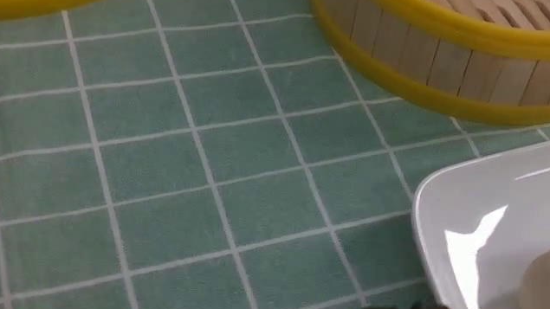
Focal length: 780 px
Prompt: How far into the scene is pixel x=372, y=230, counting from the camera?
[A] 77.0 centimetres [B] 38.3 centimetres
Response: B

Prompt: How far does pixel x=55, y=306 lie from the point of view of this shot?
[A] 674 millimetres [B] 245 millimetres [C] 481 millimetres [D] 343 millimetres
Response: D

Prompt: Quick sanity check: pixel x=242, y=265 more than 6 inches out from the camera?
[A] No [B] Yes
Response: B

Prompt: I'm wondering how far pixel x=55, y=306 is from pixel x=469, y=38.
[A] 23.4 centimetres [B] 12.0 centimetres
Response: A

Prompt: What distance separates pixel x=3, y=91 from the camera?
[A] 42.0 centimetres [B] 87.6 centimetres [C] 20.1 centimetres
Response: A

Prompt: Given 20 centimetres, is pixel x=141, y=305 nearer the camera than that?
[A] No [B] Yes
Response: A

